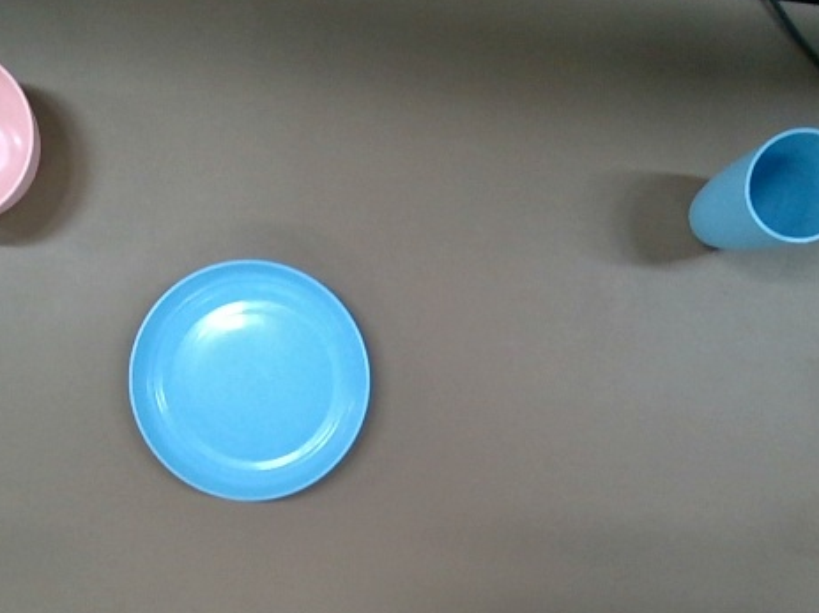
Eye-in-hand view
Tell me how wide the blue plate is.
Around 200 millimetres, I'd say.
